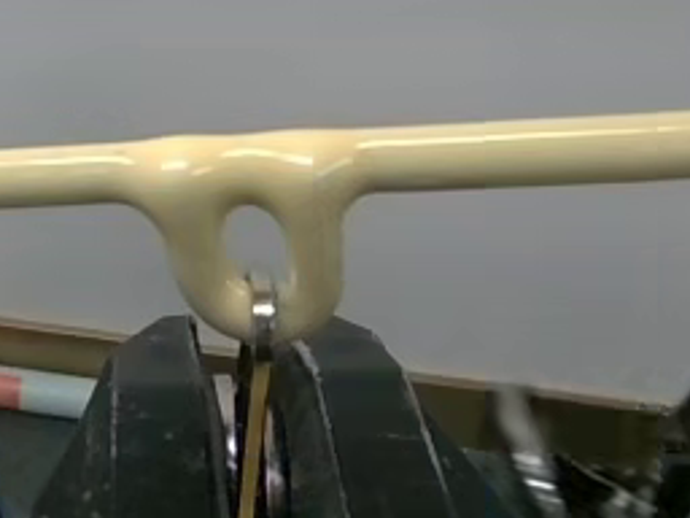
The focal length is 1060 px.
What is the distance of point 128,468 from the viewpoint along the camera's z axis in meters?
0.07

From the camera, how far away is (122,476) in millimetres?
72

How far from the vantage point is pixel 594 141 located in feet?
0.29

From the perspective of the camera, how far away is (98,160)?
86 millimetres

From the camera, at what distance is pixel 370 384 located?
8.4 centimetres

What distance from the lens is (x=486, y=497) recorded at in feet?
0.24

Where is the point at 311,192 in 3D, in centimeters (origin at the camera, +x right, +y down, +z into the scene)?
(-0.3, -0.5, 8.7)

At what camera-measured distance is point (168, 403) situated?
0.08 metres

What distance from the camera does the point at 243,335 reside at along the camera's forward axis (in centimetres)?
9.4

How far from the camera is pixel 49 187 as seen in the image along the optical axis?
0.287 feet
